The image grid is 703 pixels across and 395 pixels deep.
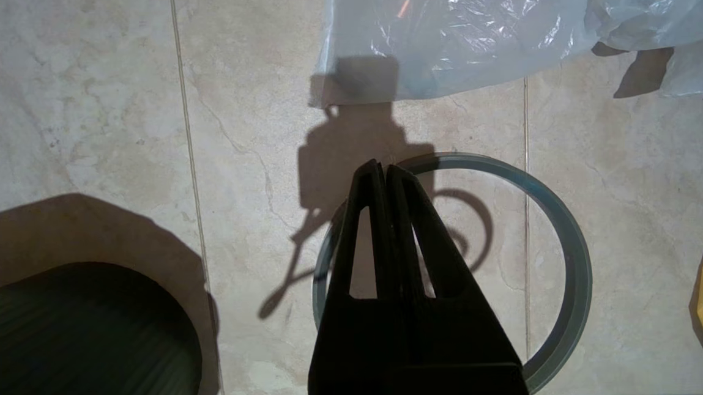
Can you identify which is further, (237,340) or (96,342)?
(237,340)

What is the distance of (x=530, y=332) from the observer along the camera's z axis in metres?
0.374

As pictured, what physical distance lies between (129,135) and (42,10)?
12.4 cm

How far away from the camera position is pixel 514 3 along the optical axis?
10.37 inches

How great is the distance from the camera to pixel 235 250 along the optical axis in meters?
0.366

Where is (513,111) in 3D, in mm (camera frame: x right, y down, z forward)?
(143, -76, 343)

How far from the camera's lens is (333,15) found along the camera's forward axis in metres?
0.296

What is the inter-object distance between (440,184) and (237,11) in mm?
230

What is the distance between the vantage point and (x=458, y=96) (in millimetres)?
342

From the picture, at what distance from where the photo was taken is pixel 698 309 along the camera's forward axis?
35.8cm

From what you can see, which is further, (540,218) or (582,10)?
(540,218)

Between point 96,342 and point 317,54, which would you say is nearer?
point 96,342

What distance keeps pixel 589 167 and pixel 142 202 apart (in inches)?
15.89

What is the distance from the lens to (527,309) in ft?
1.218

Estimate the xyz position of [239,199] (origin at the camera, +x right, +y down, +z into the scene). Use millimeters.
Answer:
(-100, 1, 358)

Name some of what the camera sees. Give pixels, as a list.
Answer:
- thin grey plastic ring (566, 252)

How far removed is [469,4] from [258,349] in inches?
13.58

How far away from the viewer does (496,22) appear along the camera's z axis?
0.271 meters
